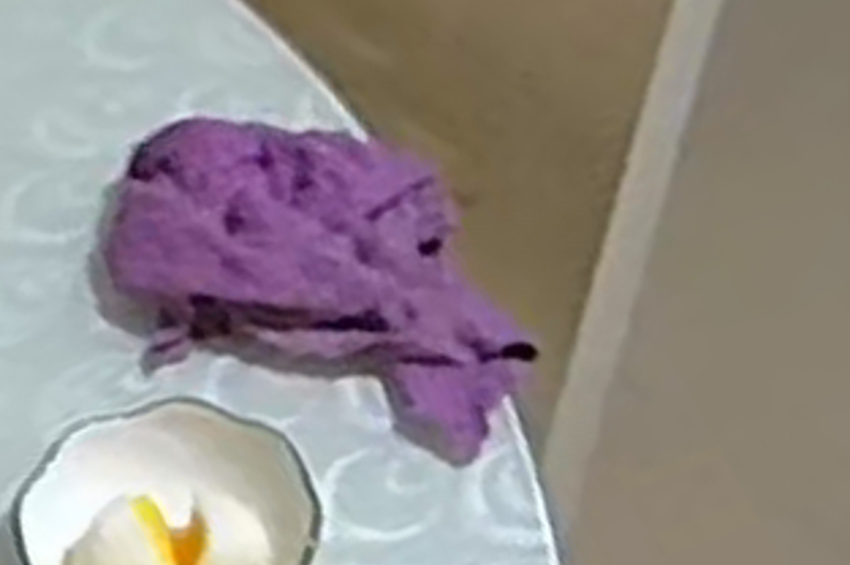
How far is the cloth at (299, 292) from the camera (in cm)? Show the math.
Edge pixels: (110, 200), (536, 350)
Actual size: about 17.8 cm
Size in pixels = sqrt((536 - 110)^2 + (350 - 200)^2) = 452 px
Focal length: about 1910 px
Distance = focal length * actual size / size in pixels = 1910 * 17.8 / 452 = 75.2 cm
